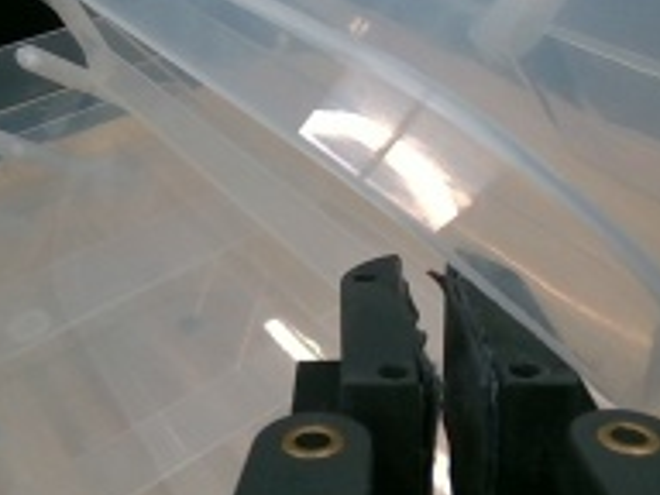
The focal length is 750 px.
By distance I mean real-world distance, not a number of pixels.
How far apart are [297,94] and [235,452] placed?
23.5 centimetres

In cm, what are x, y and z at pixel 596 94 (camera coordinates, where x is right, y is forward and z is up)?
(3.8, 10.6, 2.2)

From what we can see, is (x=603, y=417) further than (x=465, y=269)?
No

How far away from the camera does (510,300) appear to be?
3.58 inches

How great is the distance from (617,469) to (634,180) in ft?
0.169

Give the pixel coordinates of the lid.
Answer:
(596, 42)

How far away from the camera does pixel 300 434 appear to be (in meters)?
0.072

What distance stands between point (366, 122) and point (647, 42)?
0.042 m

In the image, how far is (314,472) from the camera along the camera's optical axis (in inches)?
2.62

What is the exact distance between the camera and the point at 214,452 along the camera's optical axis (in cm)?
32.0

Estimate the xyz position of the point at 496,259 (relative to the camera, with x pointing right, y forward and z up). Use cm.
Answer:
(2.1, 9.3, -0.2)

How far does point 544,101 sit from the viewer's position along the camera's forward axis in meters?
0.107

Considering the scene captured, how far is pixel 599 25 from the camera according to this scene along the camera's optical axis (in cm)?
10.8

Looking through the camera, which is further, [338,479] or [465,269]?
[465,269]

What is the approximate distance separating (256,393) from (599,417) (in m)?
0.279

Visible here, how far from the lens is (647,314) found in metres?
0.090

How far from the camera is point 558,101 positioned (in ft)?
0.349
